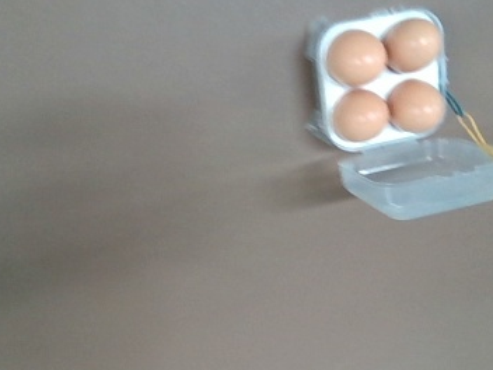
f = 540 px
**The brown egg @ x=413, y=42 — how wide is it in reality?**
approximately 40 mm

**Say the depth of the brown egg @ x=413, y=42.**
approximately 400 mm

